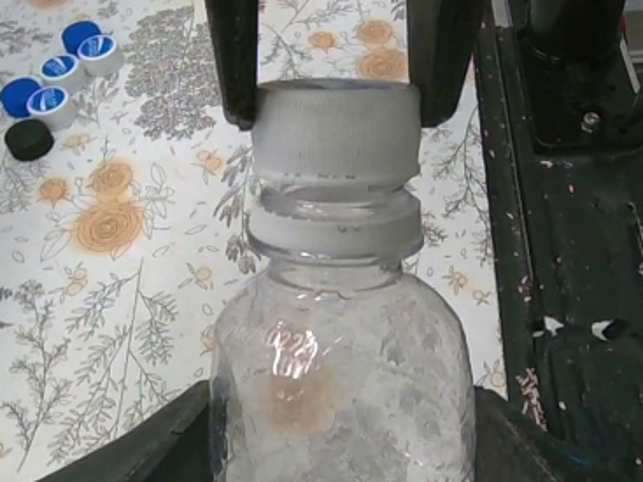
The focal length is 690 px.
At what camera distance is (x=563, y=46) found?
1.511ft

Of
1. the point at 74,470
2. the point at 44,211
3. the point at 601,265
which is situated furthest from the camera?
the point at 44,211

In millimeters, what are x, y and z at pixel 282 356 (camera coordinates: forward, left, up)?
(118, 7, -20)

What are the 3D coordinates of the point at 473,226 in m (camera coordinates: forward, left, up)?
(0.403, -0.090, 0.008)

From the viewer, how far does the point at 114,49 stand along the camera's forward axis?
0.53 m

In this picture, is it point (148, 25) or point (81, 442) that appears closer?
point (81, 442)

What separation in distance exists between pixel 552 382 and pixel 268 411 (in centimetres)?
26.1

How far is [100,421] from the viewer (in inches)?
13.89

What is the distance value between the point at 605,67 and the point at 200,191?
282mm

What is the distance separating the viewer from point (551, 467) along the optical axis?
0.09 metres

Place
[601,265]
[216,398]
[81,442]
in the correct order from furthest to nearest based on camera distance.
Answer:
[601,265]
[81,442]
[216,398]

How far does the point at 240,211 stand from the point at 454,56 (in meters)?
0.33

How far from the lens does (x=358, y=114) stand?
10.9 cm

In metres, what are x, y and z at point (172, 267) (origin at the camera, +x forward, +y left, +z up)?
(0.411, 0.087, -0.016)

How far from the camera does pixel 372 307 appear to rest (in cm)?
11.9

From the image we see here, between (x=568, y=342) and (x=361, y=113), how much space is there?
28.3 cm

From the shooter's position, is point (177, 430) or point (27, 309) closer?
point (177, 430)

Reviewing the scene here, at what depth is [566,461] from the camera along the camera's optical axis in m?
0.10

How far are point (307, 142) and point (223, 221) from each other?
0.32 m

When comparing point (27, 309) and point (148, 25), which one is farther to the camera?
point (148, 25)

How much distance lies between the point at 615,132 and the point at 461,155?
0.320 ft

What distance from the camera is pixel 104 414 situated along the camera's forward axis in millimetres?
355

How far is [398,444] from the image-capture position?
0.12 m
